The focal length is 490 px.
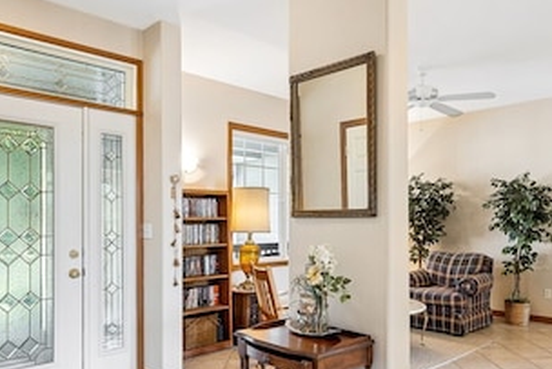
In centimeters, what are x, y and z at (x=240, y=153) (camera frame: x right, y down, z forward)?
(-39, -33, 569)

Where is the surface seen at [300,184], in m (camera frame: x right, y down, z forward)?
(0.14, 0.01, 2.61)

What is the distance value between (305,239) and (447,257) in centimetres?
405

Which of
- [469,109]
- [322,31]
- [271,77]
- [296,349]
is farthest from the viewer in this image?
[469,109]

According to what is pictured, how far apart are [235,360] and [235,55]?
279 centimetres

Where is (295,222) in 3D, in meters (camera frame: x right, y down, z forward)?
(0.11, 0.21, 2.64)

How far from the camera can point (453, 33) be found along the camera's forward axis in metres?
3.99

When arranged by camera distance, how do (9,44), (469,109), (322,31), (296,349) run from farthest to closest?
(469,109) > (9,44) > (322,31) > (296,349)

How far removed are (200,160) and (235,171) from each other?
1.69 ft

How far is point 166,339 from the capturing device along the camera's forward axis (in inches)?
145

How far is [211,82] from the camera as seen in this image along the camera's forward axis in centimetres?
538

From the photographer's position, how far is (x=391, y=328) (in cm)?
209

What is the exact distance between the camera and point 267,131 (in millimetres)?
5882

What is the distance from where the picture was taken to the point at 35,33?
11.5ft

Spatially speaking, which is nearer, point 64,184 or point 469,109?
point 64,184

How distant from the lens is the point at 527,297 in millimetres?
5844

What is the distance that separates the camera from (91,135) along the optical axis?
3.69 metres

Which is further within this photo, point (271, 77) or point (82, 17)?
point (271, 77)

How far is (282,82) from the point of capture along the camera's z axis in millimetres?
5433

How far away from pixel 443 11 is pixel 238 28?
155 cm

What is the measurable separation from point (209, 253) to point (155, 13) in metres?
2.30

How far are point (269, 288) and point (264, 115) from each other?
2.52 m
